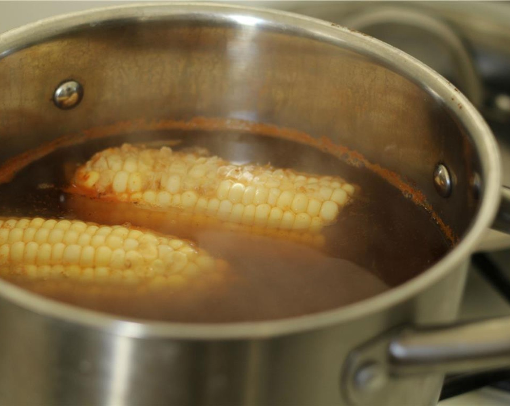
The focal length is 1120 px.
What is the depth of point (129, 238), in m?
0.483
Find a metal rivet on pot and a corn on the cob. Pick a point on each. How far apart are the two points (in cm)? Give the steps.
Metal rivet on pot: pixel (442, 180), depth ≈ 49.4 cm
Corn on the cob: pixel (213, 189), depth ≈ 51.6 cm
Offset across the image ≈ 10.2 cm
Depth offset = 51.6 - 49.4 = 2.2 cm
Distance = √(offset across the image² + depth offset²) = √(10.2² + 2.2²) = 10.4 cm
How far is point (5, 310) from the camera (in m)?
0.360
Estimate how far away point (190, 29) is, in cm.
52.3
